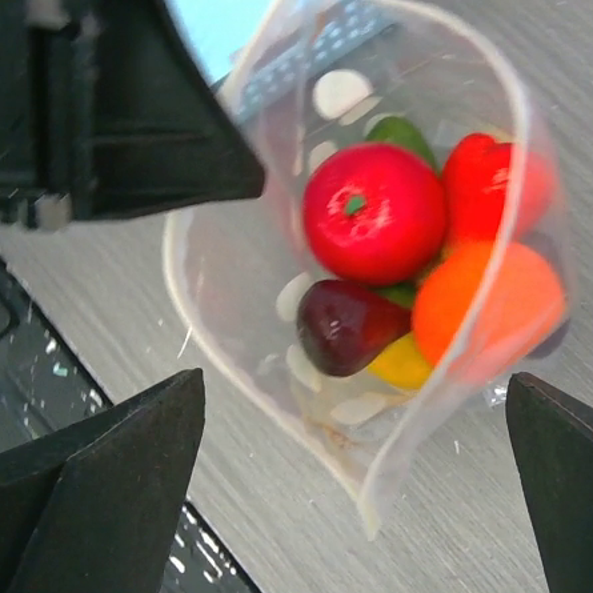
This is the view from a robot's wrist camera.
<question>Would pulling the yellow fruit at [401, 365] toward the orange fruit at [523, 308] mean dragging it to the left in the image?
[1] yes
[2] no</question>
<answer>2</answer>
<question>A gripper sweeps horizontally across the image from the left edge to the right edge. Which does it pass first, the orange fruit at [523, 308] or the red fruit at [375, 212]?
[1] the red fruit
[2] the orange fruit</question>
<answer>1</answer>
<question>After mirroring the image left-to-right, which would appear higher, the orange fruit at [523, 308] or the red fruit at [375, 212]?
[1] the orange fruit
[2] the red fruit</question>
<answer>2</answer>
